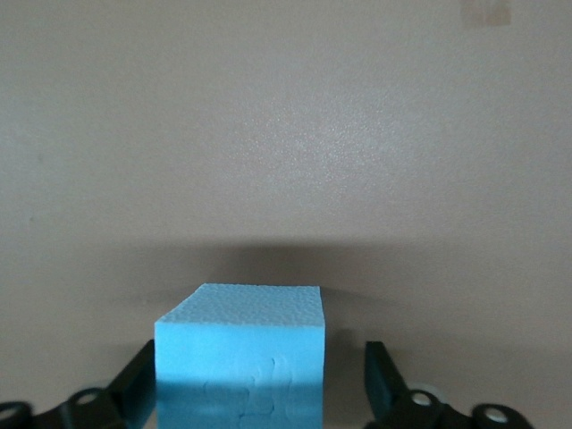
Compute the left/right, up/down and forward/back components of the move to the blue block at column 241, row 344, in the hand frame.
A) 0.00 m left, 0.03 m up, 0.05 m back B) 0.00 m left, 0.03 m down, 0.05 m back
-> A
